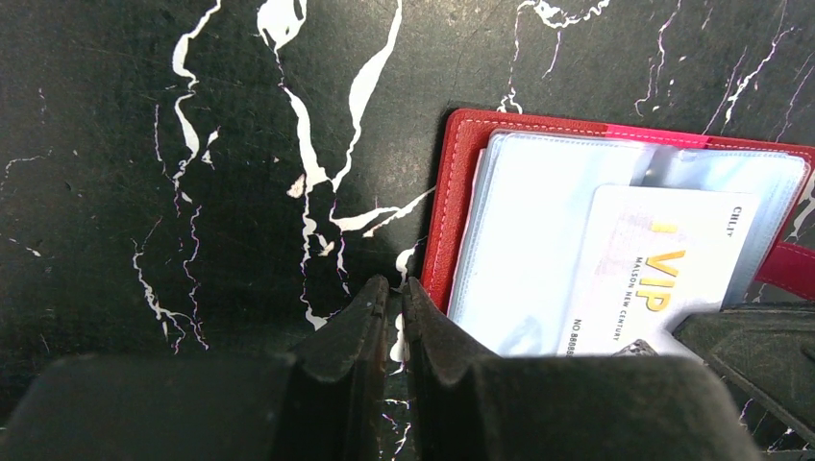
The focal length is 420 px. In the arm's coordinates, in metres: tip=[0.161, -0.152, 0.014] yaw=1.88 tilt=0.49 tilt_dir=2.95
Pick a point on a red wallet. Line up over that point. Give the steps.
Red wallet: pixel (788, 269)
Where the gripper would land: (392, 281)
Offset right in the image ≈ 0.172 m
Offset up in the image ≈ -0.010 m (as if seen from straight overhead; perspective puts the point's pixel above the landing spot)
Image right, in the arm's axes = (cos(yaw), sin(yaw)) = (cos(1.88), sin(1.88)) = (-0.304, 0.953)
Image up, in the arm's axes = (-sin(yaw), cos(yaw)) = (-0.953, -0.304)
Move = offset right · image right + offset up · image up = 0.172 · (-0.304, 0.953) + (-0.010) · (-0.953, -0.304) = (-0.043, 0.167) m
Target = tip + move = (0.161, -0.152) + (-0.043, 0.167) = (0.118, 0.015) m
Length of the move = √((-0.043)² + 0.167²) = 0.172 m
Lined up to begin with (within 0.02 m)? 0.172 ≥ 0.02, so no
